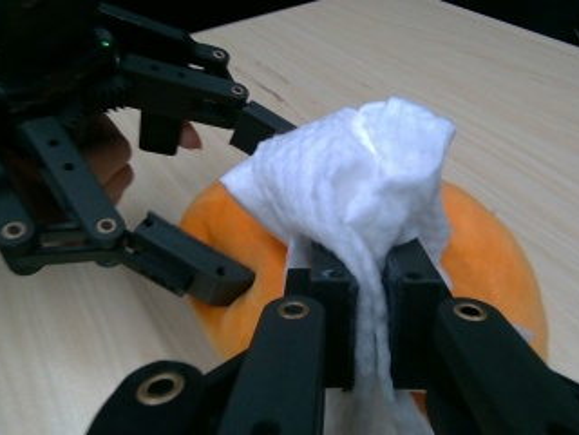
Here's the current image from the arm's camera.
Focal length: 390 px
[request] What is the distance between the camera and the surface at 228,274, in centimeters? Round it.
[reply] around 11 cm
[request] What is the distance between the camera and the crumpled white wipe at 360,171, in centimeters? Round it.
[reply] around 9 cm
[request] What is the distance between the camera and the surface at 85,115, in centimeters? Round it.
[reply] around 16 cm
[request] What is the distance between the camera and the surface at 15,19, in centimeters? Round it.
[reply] around 13 cm
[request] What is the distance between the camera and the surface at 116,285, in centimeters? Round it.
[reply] around 23 cm
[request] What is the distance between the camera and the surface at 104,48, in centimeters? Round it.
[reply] around 16 cm
